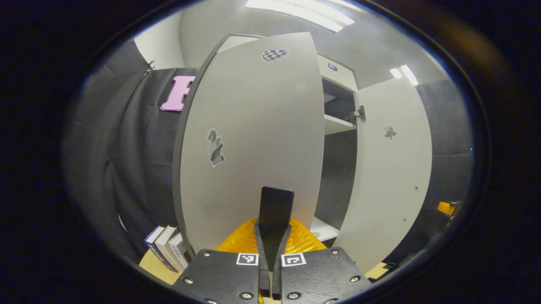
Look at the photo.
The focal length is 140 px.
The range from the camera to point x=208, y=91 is 11.3cm.
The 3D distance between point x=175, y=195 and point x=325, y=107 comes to 29.7cm.
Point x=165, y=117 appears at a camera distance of 27.8cm.
